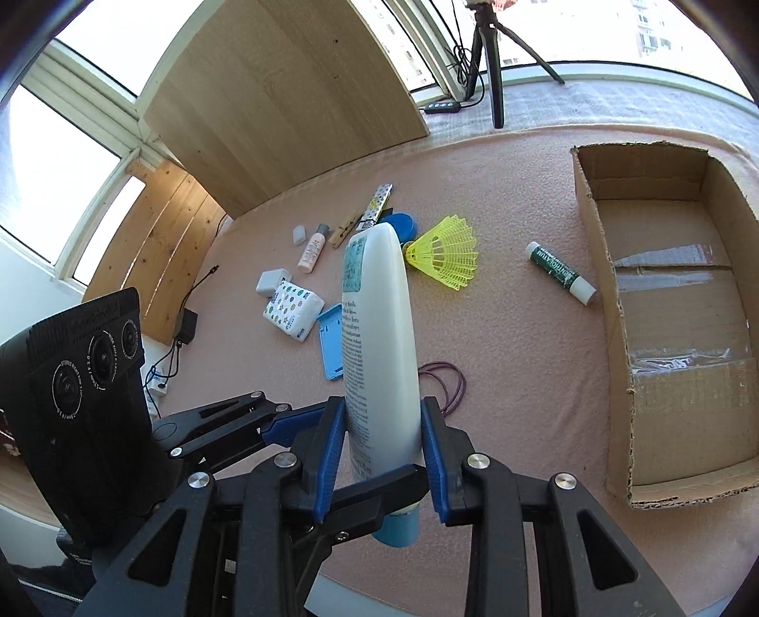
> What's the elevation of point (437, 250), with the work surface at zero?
Its height is 1.8 in.
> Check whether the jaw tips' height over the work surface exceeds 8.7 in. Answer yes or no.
no
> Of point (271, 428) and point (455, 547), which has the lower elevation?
Point (455, 547) is lower.
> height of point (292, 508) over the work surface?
It's 6.5 in up.
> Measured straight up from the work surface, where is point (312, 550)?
It's 5.8 in up.
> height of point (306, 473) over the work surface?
Its height is 6.2 in.
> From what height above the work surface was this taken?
The camera is at 8.6 in.
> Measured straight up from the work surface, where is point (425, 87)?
Its height is 1.0 in.
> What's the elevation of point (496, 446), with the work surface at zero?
Its height is 0.0 in.
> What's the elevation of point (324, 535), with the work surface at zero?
Its height is 5.7 in.
